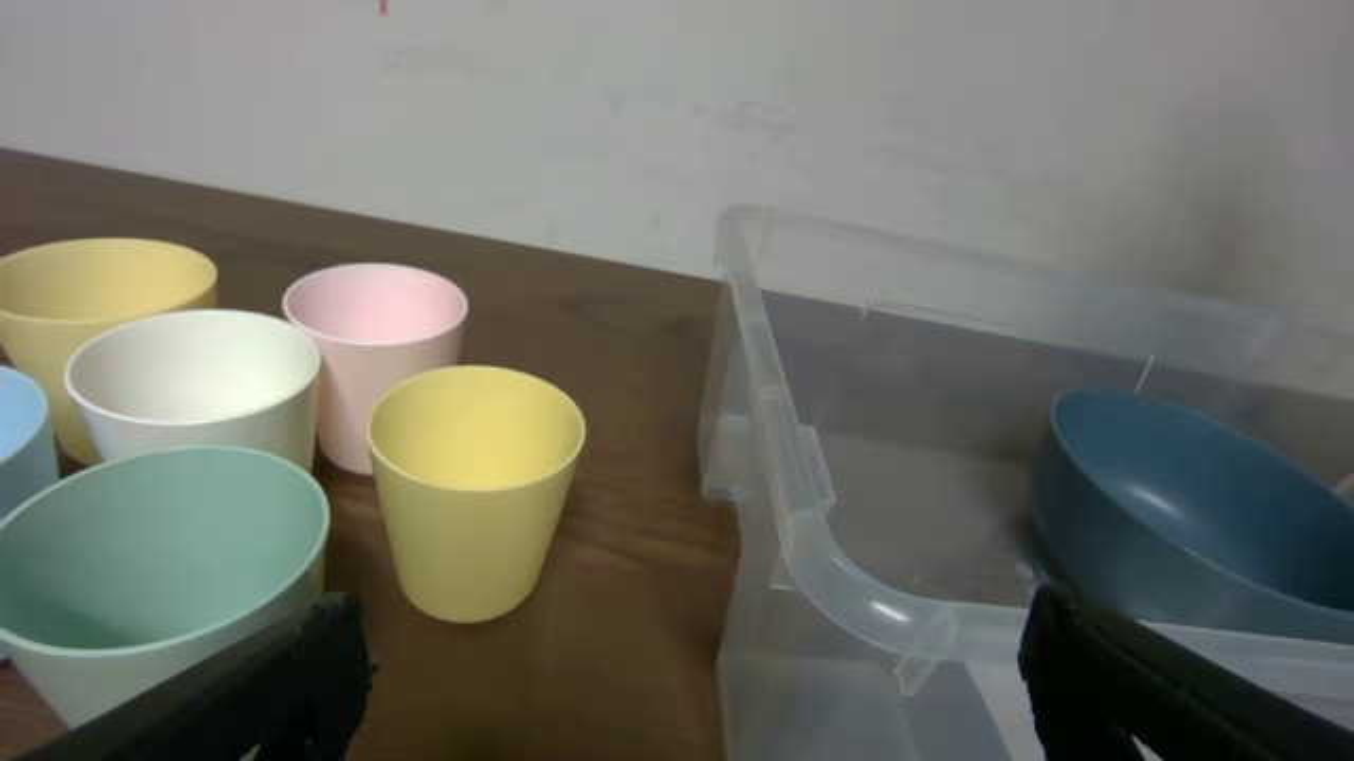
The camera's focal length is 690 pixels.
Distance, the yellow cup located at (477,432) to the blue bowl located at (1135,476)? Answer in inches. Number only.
15.1
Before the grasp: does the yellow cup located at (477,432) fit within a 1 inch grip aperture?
no
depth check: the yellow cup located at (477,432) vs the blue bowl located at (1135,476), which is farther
blue bowl
